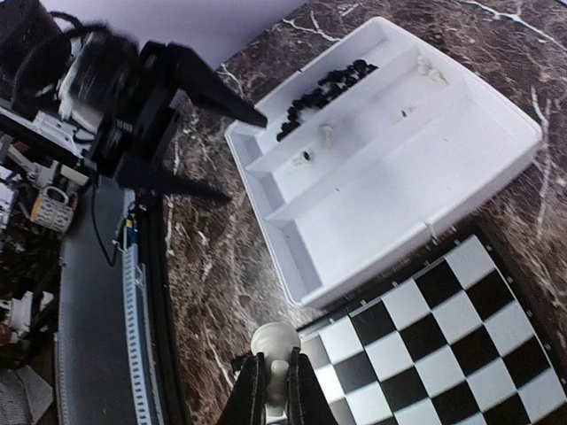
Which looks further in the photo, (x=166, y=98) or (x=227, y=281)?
(x=227, y=281)

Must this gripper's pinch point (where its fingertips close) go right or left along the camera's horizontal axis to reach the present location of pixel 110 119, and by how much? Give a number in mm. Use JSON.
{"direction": "left", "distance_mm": 109}

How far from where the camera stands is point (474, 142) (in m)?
0.247

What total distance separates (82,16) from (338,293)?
68.0 cm

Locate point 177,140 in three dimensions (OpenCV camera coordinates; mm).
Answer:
(-193, -144, 569)

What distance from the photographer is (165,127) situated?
0.729ft

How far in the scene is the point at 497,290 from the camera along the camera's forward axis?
186 millimetres

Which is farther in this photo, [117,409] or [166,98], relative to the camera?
[117,409]

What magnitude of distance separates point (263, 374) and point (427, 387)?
0.599ft

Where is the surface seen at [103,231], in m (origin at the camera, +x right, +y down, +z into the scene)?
(-0.396, 0.042, 0.622)

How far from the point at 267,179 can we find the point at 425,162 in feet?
0.618

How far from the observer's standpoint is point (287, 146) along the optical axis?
357 millimetres

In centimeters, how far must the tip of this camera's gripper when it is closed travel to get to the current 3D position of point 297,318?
20.9

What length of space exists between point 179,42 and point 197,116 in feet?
0.617

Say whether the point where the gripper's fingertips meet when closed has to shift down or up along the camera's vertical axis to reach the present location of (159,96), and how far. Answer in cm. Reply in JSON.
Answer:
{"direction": "up", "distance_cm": 13.1}

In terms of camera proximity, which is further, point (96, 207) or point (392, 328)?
point (96, 207)

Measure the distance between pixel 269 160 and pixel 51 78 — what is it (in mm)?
257

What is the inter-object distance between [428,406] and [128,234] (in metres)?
0.555

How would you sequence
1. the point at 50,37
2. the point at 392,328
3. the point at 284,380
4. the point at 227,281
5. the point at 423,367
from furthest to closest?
the point at 227,281, the point at 392,328, the point at 423,367, the point at 50,37, the point at 284,380

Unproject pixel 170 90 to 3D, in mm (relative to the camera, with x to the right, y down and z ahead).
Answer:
(-74, -87, 195)

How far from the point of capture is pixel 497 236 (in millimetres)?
207

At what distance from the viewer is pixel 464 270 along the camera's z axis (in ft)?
0.681

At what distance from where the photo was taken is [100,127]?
0.177 metres

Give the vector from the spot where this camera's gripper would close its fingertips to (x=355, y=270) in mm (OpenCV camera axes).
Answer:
(64, -6, 143)

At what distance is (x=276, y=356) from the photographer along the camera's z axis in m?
0.092

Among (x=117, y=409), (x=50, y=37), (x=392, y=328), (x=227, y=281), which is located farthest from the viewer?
(x=117, y=409)

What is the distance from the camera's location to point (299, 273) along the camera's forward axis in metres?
0.307
